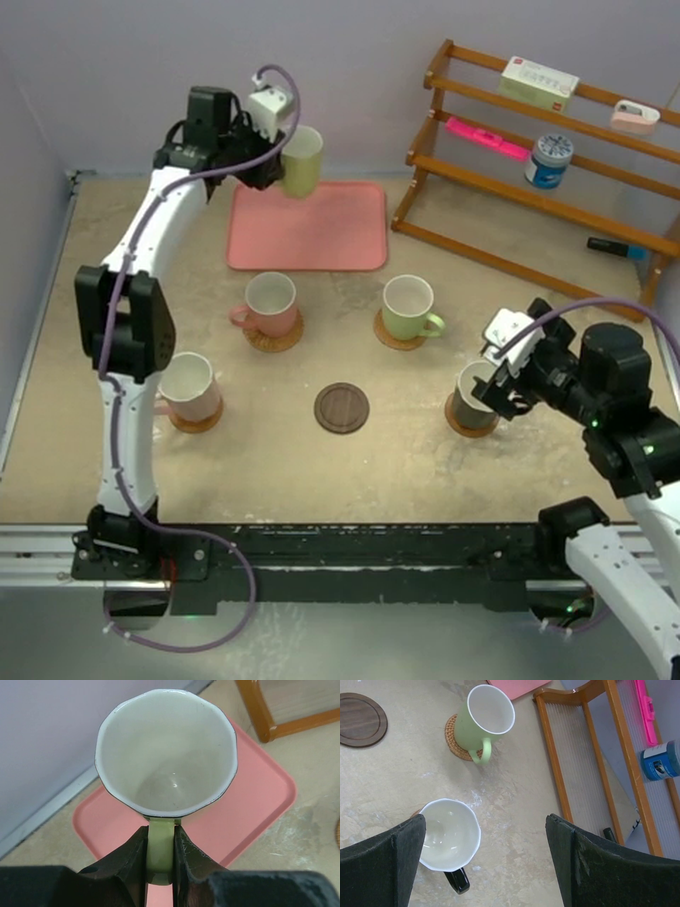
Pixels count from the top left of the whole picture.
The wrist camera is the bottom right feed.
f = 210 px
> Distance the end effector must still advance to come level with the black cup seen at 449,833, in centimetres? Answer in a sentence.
To be level with the black cup seen at 449,833, the gripper must still advance 7.3 centimetres.
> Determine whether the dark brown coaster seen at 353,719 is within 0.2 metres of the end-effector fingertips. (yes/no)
No
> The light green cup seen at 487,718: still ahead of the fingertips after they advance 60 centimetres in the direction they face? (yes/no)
No
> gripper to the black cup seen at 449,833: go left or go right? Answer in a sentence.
In the photo, the black cup seen at 449,833 is found to the left of the gripper.
